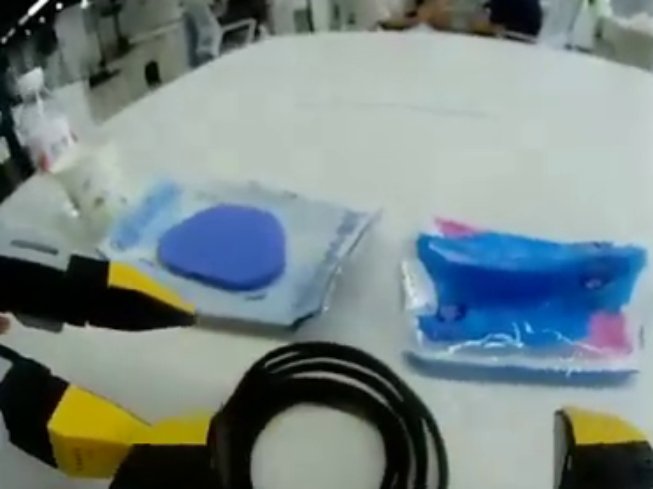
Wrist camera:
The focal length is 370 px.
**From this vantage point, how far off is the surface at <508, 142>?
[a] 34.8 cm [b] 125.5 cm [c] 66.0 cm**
a

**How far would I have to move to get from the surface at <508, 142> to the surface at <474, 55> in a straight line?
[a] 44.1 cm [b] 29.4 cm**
a

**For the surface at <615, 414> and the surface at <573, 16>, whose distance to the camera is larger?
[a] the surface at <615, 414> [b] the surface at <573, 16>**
b

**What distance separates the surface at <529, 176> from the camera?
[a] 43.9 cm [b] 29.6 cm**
b

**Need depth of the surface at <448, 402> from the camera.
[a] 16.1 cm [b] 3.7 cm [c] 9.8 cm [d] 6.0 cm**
a

